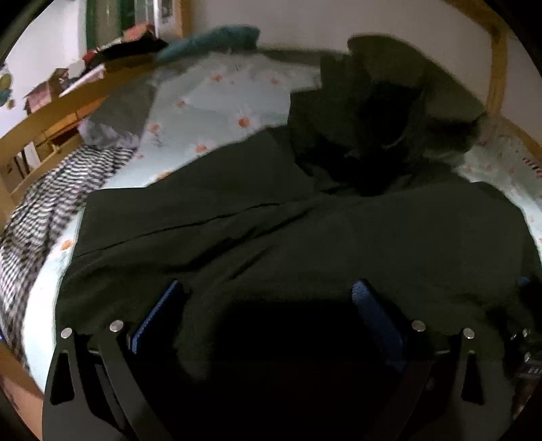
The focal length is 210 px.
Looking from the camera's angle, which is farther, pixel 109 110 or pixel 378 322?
pixel 109 110

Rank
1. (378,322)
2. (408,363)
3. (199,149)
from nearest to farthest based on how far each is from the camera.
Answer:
(408,363) → (378,322) → (199,149)

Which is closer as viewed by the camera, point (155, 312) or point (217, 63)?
point (155, 312)

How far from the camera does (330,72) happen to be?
35.1cm

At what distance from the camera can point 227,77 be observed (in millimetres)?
394

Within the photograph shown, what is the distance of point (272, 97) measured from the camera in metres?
0.374

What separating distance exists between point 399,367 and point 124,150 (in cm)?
55.9

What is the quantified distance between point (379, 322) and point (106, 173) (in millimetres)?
471

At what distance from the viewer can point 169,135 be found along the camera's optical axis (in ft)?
1.185

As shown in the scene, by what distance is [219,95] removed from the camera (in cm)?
37.7

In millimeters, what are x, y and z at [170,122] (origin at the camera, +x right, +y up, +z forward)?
(-207, 217, 369)

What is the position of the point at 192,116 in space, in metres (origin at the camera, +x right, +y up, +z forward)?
(-0.156, 0.223, 0.367)

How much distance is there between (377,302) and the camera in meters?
0.082

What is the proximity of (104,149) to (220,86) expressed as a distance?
1.126 feet

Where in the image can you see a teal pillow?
(216,37)

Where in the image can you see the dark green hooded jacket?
[305,237]

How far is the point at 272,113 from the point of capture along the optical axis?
36.6 cm

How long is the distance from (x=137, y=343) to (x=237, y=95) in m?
0.448

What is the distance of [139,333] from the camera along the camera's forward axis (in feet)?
0.209

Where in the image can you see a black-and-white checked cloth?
(43,216)
